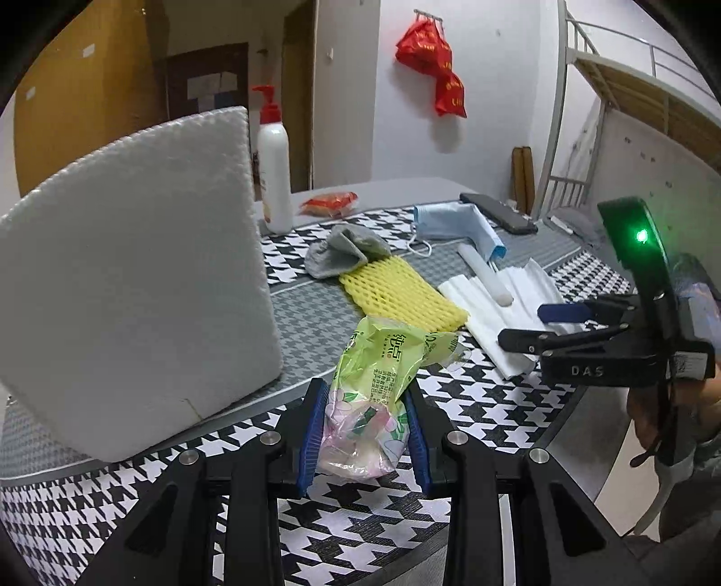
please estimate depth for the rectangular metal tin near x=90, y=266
No rectangular metal tin in view, so I can't say.

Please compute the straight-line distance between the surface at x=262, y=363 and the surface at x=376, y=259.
16.5cm

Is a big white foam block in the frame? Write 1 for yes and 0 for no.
1

